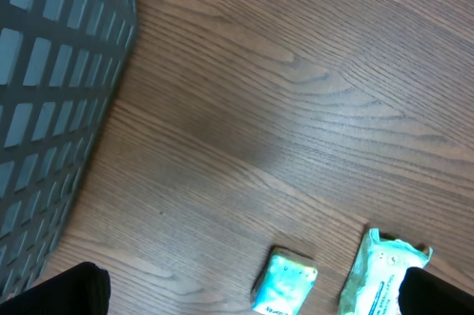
Is the gripper going to be short of the small teal packet seen at <286, 280> even after moving 390 mm in the direction it points? Answer: No
Should the TCP slide left or right to align with the small teal packet seen at <286, 280>? Answer: right
